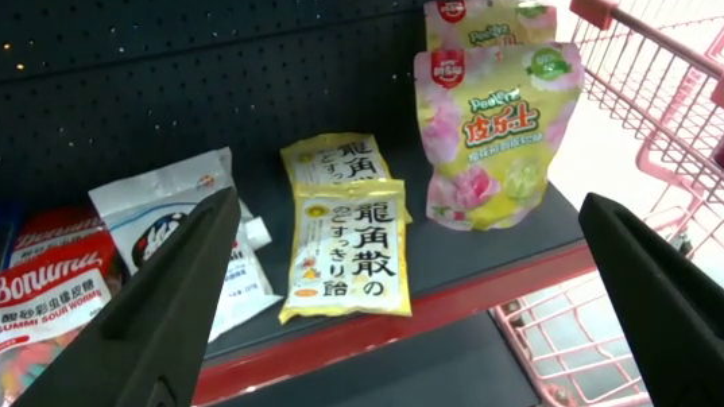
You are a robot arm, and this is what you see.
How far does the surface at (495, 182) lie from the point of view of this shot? ~18.9 in
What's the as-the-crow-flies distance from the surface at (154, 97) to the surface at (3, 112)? ~5.8 in
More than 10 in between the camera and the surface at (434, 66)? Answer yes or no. Yes
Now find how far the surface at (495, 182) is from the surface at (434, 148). ~3.2 in
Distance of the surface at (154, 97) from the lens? ~20.7 in
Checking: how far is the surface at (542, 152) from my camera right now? ~18.6 in
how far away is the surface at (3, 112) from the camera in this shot ~19.2 in
